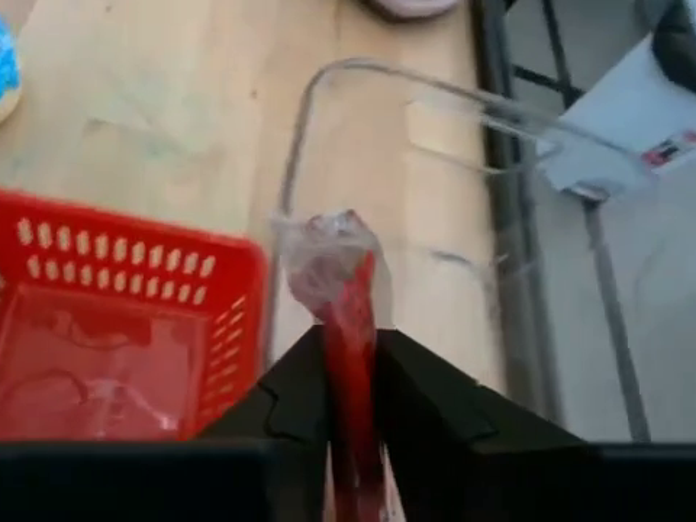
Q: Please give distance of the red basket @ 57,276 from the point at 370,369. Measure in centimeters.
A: Approx. 16.0 centimeters.
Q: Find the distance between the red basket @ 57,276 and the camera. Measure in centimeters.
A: Approx. 18.8 centimeters.
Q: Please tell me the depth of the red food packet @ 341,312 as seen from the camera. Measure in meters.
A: Approx. 0.093 meters.
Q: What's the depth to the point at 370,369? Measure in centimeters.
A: Approx. 9.4 centimeters.
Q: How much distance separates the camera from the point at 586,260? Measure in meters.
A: Approx. 0.365 meters.
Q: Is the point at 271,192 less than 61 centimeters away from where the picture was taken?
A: Yes.
